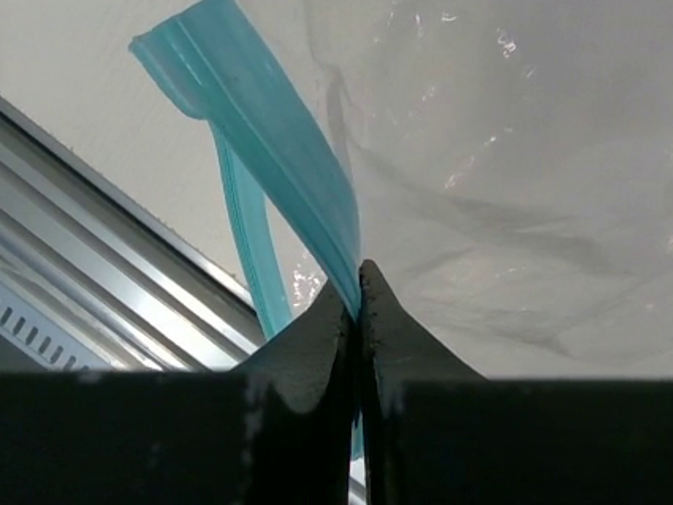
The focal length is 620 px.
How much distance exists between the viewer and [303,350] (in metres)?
0.097

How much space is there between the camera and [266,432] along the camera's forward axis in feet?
0.144

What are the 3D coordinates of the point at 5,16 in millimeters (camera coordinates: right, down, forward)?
(-195, -139, 360)

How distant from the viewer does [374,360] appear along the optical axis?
9.3 centimetres

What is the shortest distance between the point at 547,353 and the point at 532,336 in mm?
14

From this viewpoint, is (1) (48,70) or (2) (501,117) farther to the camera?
(1) (48,70)

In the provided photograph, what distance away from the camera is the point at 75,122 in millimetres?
377

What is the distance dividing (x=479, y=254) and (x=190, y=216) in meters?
0.177

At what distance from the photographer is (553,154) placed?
0.961 ft

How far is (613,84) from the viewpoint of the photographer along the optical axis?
0.277m

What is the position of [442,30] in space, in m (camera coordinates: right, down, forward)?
(0.049, -0.105, 0.284)

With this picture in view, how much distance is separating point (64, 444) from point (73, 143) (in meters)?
0.384

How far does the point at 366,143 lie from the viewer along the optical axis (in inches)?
12.06

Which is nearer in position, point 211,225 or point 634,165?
point 634,165

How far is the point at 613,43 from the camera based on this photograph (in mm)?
270

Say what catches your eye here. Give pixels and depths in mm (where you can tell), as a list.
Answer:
- crinkly bag (556,127): 289 mm
- zipper (277,136)

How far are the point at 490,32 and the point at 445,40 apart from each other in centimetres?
2.1

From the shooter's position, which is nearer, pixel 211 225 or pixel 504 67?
pixel 504 67
